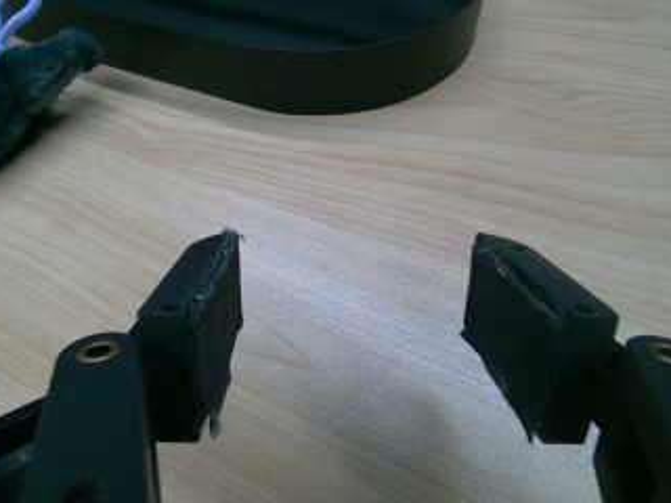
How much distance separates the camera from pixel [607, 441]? About 0.071 m
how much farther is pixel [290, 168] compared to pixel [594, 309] About 0.105 m
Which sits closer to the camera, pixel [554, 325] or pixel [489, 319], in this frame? Pixel [554, 325]
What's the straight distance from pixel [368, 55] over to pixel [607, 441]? About 0.150 m
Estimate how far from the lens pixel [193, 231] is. About 0.162 m
